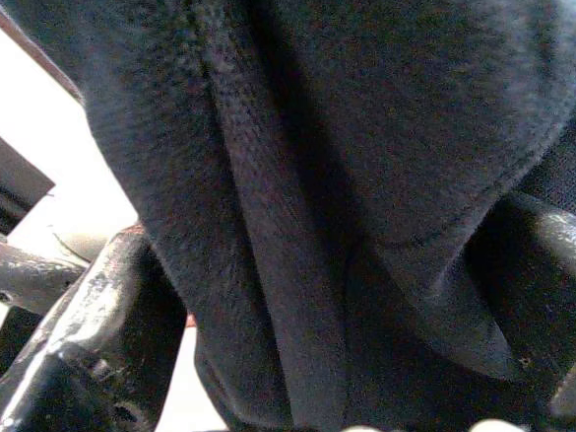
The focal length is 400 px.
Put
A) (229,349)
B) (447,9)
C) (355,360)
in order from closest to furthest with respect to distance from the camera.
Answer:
(447,9) < (229,349) < (355,360)

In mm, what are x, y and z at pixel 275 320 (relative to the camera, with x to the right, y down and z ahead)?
(-2, 19, 72)

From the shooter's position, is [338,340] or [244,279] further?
[338,340]

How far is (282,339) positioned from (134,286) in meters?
0.029

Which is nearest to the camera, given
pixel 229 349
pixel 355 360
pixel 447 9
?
pixel 447 9

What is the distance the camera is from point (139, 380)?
0.062 metres

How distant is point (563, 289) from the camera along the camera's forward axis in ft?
0.198

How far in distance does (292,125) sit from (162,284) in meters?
0.036

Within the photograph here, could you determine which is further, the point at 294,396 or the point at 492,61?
the point at 294,396

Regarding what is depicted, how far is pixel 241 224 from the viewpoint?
2.41 inches

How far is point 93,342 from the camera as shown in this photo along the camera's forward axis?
5.6 cm

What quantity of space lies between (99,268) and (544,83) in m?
0.073

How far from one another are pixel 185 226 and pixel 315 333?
0.036 m

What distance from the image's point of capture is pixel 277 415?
9.4 cm

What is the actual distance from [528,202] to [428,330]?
3.3 cm

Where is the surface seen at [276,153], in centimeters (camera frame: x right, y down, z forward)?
(-0.2, -0.9, 5.8)

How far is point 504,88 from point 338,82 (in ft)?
0.074

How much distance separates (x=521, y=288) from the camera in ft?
0.231

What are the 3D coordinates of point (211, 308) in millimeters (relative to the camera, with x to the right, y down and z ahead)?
(-12, 15, 65)

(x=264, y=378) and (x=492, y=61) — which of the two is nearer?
(x=492, y=61)

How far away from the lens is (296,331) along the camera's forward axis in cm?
7.5

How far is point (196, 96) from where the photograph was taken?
54mm

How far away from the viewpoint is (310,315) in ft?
0.243
